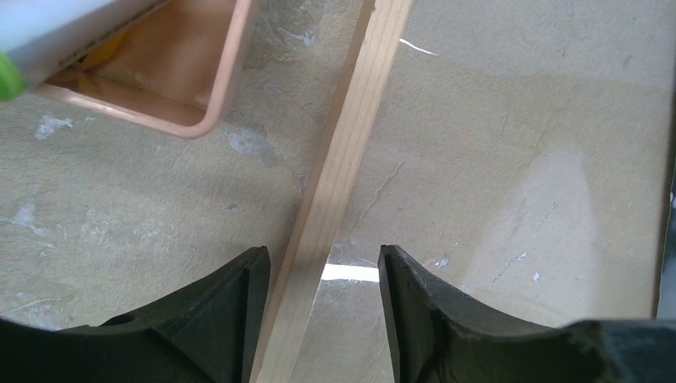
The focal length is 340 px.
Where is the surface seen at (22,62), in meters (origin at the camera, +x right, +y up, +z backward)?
(-0.045, 0.019, -0.048)

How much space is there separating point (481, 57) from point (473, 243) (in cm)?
10.1

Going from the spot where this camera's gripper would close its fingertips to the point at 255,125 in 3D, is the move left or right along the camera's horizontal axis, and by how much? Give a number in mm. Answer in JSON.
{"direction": "left", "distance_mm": 31}

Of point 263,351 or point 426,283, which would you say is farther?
point 263,351

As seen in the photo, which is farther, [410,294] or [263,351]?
[263,351]

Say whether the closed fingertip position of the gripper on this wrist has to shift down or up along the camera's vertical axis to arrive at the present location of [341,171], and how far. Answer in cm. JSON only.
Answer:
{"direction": "up", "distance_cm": 3.5}

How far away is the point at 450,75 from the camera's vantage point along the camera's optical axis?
169mm

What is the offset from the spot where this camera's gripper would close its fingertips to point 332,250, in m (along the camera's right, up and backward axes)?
(0.002, -0.003, -0.026)

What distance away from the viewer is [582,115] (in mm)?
196

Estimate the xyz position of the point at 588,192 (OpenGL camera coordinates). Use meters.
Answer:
(0.153, 0.001, -0.211)

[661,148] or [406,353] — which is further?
[661,148]

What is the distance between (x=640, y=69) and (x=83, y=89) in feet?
0.87

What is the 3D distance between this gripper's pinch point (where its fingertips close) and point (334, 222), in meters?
0.02

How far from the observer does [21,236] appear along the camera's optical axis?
0.14 m

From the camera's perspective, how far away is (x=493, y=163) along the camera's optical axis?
0.615 feet

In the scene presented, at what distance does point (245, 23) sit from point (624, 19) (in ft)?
0.73

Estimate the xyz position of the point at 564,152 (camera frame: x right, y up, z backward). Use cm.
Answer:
(13.0, 2.5, -19.9)

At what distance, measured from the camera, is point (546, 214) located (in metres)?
0.21

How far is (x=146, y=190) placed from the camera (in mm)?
145

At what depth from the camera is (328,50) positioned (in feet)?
0.49

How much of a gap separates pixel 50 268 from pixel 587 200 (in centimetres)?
28.6

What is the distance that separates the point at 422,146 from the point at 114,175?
0.458 feet

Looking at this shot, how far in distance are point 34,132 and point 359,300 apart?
0.16 m

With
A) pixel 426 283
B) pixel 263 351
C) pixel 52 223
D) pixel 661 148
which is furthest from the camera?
pixel 661 148

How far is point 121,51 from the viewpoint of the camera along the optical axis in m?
0.13

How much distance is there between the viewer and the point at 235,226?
0.519ft

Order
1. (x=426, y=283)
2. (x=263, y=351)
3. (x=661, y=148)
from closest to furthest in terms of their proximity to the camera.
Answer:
(x=426, y=283), (x=263, y=351), (x=661, y=148)
